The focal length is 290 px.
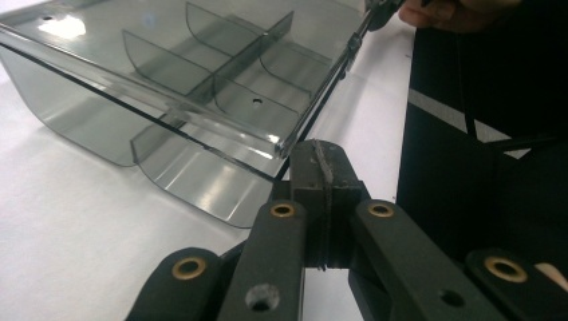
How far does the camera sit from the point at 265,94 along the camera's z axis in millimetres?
190

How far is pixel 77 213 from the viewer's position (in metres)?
0.115

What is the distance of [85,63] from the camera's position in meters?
0.104

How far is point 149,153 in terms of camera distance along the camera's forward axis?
0.451ft

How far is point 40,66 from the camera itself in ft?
0.343

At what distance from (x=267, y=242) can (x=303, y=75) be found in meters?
0.171

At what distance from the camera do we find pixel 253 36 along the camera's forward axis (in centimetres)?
23.6

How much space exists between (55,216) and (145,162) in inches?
1.55

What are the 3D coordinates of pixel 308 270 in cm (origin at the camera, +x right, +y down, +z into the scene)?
(1.0, 4.7, 12.3)

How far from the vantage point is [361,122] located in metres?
0.201

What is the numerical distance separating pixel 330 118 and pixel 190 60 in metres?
0.100

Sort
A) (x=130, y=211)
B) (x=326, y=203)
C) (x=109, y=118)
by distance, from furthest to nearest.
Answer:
(x=109, y=118)
(x=130, y=211)
(x=326, y=203)

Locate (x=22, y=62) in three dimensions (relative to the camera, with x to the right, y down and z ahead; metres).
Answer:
(-0.097, -0.036, 0.107)

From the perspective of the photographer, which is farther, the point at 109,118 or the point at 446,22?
the point at 446,22

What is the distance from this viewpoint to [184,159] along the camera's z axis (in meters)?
0.141

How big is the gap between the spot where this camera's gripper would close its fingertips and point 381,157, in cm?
8.7

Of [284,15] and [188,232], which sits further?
[284,15]

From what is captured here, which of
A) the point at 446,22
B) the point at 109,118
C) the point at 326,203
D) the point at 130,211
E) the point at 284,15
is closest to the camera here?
the point at 326,203

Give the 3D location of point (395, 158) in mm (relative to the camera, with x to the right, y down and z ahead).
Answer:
(71, -1, 185)

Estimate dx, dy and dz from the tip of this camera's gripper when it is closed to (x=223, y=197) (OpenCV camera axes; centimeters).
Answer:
(-3.8, 1.5, 2.2)

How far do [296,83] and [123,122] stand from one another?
0.112 meters

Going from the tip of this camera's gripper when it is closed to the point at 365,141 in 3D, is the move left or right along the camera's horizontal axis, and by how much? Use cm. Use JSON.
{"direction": "right", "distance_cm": 4.3}

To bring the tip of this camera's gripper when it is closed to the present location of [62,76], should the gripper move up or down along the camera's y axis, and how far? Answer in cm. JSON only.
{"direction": "up", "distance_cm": 3.2}

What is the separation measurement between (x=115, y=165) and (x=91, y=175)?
10 mm

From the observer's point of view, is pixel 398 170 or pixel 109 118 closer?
pixel 109 118

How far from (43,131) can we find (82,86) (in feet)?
0.178

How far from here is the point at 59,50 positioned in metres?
0.106
